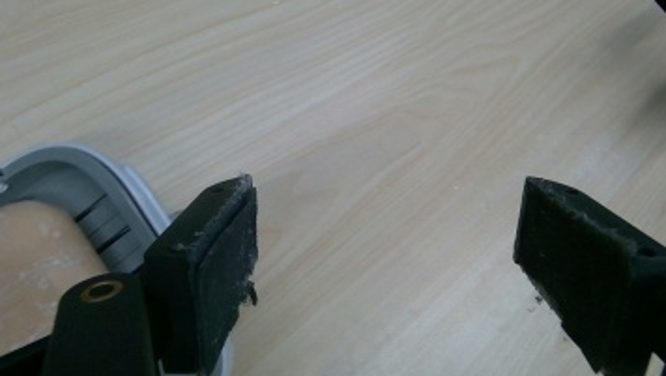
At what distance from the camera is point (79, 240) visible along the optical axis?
0.524ft

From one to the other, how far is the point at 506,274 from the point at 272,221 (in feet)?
0.51

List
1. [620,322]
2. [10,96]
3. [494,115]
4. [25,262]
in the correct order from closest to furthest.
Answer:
1. [620,322]
2. [25,262]
3. [10,96]
4. [494,115]

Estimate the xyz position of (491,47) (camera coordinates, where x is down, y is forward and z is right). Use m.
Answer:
(-0.114, 0.322, 0.129)

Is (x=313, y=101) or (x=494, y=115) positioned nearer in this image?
(x=313, y=101)

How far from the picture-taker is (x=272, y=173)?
24.4cm

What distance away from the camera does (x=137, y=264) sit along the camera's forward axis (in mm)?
169

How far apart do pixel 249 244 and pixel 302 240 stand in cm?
14.2

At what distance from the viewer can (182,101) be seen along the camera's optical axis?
243 mm

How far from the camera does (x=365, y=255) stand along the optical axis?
0.24 m

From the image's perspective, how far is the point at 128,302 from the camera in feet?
0.21

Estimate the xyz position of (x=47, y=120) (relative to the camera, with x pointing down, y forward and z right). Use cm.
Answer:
(-3.6, 22.2, -15.2)

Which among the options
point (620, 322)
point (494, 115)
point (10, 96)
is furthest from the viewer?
point (494, 115)

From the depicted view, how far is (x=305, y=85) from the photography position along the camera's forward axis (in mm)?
268

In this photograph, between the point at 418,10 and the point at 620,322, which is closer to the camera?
the point at 620,322

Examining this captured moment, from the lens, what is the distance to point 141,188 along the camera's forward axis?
0.531 feet

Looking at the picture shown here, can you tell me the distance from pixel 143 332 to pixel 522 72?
0.34 m

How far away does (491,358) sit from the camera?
9.54 inches

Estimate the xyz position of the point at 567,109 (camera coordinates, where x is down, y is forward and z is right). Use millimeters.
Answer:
(-64, 322, 193)

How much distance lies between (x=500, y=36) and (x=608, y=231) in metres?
0.30

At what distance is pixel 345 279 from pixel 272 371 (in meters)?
0.06

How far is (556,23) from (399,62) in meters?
0.17
